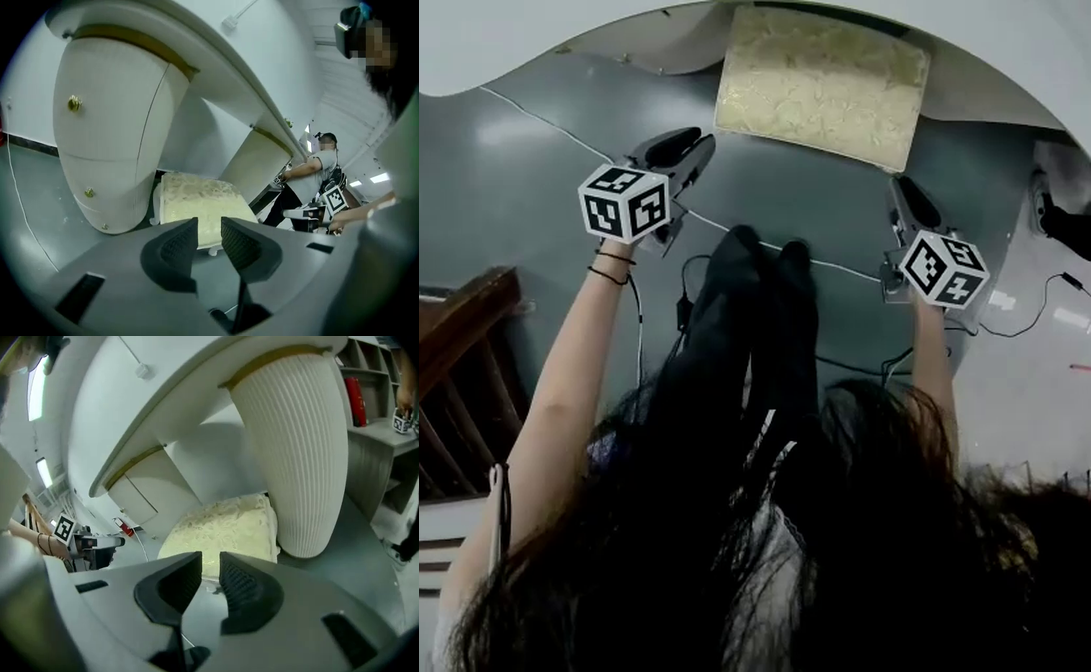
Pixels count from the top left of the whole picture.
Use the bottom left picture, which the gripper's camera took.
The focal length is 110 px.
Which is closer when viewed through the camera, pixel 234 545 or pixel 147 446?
pixel 234 545

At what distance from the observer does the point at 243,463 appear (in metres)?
0.684

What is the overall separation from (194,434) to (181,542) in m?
0.647

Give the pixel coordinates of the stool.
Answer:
[227,527]

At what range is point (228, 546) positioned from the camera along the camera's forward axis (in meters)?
0.231

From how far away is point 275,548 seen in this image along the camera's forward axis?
0.207 metres

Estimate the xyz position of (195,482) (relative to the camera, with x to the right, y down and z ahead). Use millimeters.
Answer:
(-99, -150, 754)

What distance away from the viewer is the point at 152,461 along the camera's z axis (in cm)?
42.5

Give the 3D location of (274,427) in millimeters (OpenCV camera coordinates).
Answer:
(133, -154, 174)

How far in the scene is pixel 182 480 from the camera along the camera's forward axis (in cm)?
57.3

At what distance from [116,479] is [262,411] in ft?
1.758

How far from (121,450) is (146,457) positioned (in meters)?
0.173

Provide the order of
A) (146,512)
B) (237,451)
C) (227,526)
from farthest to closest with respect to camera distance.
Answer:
(237,451)
(146,512)
(227,526)

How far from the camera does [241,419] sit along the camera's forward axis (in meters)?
0.521

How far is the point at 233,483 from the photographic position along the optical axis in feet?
2.596

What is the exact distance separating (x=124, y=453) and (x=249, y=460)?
2.198 ft

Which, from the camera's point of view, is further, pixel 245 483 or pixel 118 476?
pixel 245 483

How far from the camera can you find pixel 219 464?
2.385 ft
